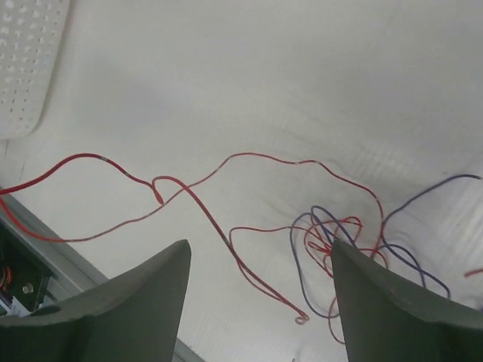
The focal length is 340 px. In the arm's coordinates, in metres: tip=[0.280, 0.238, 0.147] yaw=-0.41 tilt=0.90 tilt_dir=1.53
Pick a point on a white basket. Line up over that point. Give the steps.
White basket: at (20, 30)
Spot straight below the gripper: (329, 226)
Error right in the picture ≈ -0.280 m
Error up in the picture ≈ 0.182 m
Picture right, in the arm's axes = (cos(yaw), sin(yaw)) = (cos(-0.41), sin(-0.41)) = (0.917, -0.399)
Picture up, in the arm's axes = (-sin(yaw), cos(yaw)) = (0.399, 0.917)
Move = error right × picture right + error up × picture up = -0.280 × (0.917, -0.399) + 0.182 × (0.399, 0.917) = (-0.184, 0.279) m
New position = tip + move = (0.280, 0.238) + (-0.184, 0.279) = (0.096, 0.517) m
Distance to move = √((-0.184)² + 0.279²) = 0.334 m
Lined up to begin with (within 0.02 m)? 0.334 ≥ 0.02, so no
